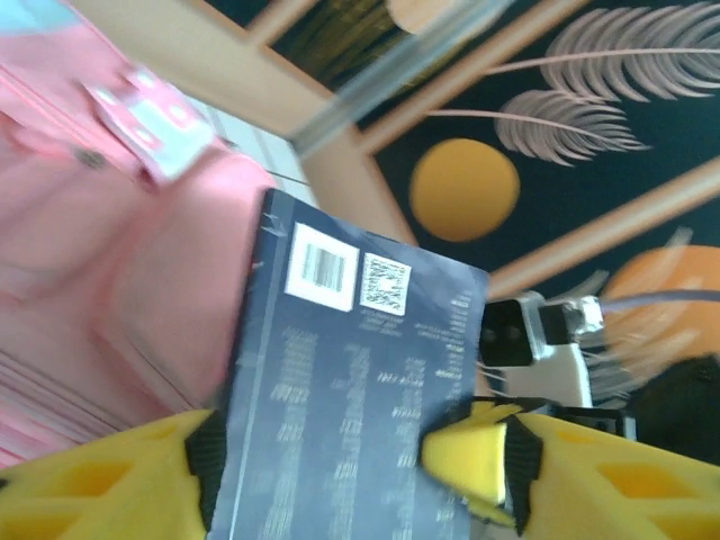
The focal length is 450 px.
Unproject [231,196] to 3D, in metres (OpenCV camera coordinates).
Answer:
(-0.099, -0.059, 0.346)

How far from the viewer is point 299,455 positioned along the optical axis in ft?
0.544

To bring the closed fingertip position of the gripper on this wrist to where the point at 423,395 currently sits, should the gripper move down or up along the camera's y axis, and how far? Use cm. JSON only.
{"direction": "down", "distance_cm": 2.3}

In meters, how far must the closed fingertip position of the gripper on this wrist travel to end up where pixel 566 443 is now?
0.039

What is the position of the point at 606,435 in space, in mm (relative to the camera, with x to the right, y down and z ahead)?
(44, 29, 79)

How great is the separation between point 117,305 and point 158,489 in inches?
7.23

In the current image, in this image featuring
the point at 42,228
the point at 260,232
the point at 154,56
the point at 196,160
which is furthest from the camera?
the point at 154,56

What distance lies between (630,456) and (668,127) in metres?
0.741

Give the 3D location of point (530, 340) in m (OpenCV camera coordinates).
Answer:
(0.099, 0.039, 0.253)

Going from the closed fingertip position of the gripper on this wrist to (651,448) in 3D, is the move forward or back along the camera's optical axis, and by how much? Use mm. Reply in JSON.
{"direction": "back", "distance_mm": 21}

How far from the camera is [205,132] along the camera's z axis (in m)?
0.382

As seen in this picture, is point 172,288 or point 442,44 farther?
point 442,44

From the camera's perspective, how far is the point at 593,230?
2.247 ft

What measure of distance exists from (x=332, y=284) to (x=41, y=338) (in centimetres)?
13.3

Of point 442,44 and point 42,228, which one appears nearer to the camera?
point 42,228

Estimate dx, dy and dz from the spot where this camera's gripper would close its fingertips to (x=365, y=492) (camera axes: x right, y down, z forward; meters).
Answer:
(0.002, 0.055, 0.087)

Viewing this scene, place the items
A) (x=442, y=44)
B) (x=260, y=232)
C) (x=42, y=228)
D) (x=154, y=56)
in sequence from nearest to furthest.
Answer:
(x=260, y=232) → (x=42, y=228) → (x=154, y=56) → (x=442, y=44)

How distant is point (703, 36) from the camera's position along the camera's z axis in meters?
0.622

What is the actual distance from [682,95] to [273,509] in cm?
76.6

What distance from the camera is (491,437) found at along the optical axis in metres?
0.199

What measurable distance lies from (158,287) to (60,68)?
0.573ft

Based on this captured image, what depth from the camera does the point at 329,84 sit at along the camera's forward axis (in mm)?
796

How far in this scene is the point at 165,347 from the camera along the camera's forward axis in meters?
0.237

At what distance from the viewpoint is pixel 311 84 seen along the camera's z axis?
0.775 meters

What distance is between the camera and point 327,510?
0.555ft

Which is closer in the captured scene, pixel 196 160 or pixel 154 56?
pixel 196 160

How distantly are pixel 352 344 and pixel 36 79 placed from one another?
25.9 cm
